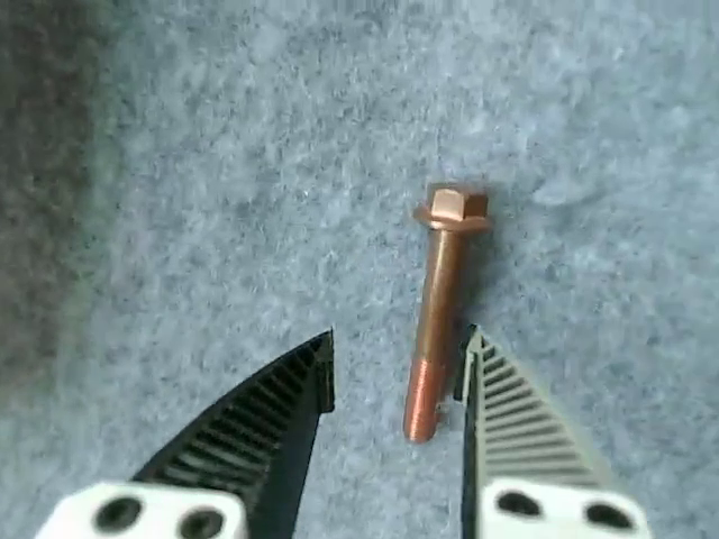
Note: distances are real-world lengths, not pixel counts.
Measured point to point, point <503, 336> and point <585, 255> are 3 centimetres apart.
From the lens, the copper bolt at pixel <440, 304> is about 13 centimetres away.
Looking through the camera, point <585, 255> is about 13 centimetres away.
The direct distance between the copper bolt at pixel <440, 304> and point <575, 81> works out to 6 centimetres.
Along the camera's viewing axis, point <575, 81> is 12 centimetres out.
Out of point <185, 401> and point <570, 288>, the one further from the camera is point <185, 401>.
